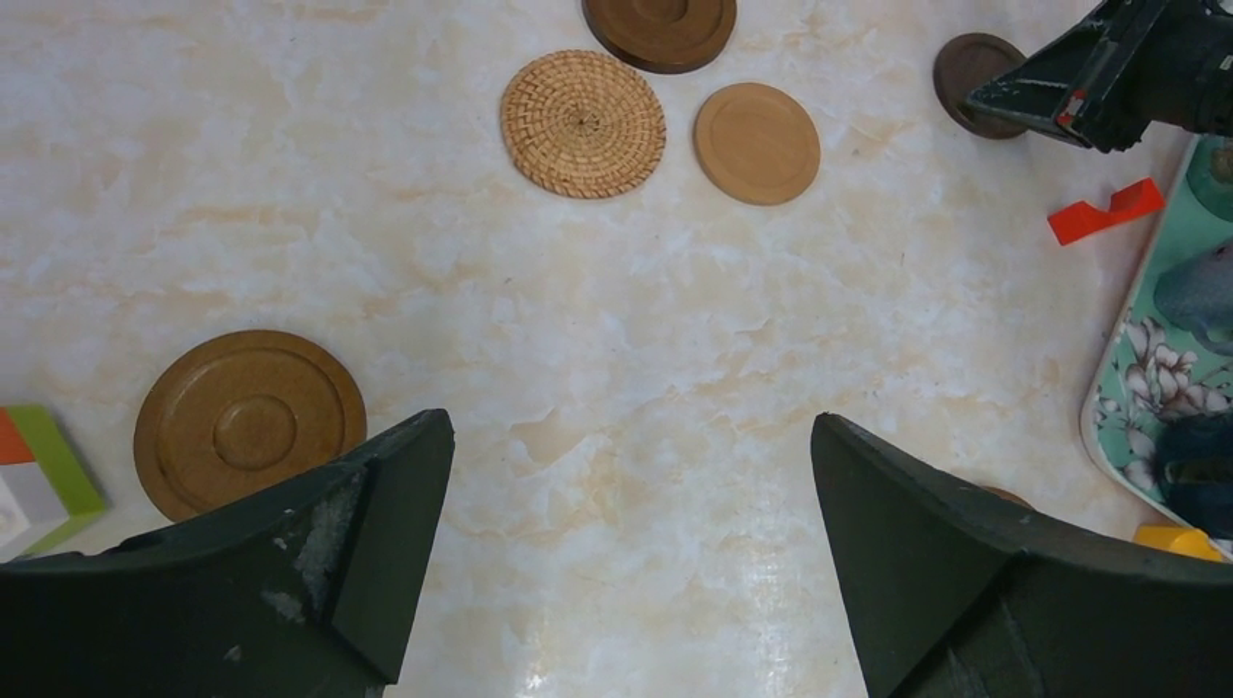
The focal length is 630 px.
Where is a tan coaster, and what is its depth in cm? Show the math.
Location: (583, 131)
Opposite edges: (502, 125), (663, 125)
Apparent size = 663 - 502 = 161 px
Actual size ≈ 10.5 cm
Depth = focal length × actual size / apparent size = 630 × 10.5 / 161 = 41.1 cm
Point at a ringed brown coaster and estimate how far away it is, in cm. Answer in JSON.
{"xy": [250, 415], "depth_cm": 32.8}
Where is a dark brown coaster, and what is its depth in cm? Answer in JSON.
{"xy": [977, 57], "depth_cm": 48.1}
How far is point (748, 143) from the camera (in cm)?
42.4
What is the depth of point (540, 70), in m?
0.41
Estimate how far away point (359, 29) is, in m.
0.40
